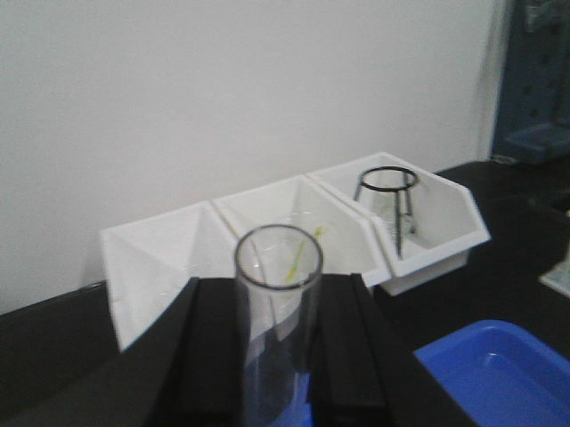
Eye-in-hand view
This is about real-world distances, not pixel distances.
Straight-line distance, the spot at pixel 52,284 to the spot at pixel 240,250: 0.670 m.
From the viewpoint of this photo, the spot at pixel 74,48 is 0.572 m away.
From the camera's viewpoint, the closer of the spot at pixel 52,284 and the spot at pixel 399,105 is the spot at pixel 52,284.
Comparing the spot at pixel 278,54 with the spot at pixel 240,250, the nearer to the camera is the spot at pixel 240,250.
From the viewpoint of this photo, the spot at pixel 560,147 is 0.882 m away.
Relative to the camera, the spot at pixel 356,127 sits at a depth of 0.801 m.
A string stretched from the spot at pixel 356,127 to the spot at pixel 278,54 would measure 0.208 m.
